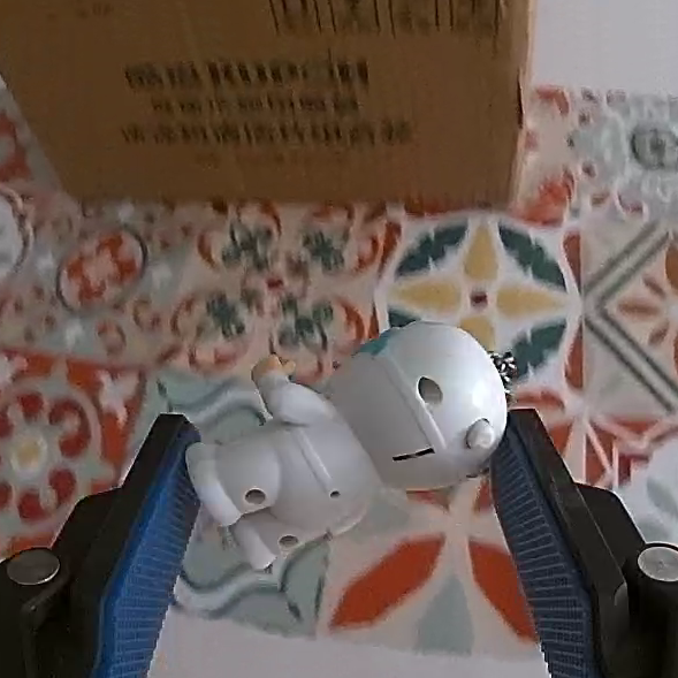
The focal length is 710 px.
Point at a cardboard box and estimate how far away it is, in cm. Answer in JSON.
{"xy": [246, 2], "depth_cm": 24.7}
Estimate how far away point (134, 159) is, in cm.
32.9
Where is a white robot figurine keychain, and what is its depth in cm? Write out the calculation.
Location: (412, 412)
Edge pixels: (198, 494), (496, 361)
Size in pixels = sqrt((496 - 198)^2 + (494 - 361)^2) = 326 px
Actual size: about 4.9 cm
Depth = focal length * actual size / size in pixels = 710 * 4.9 / 326 = 10.7 cm
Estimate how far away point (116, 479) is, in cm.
27.0
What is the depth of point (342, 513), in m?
0.104
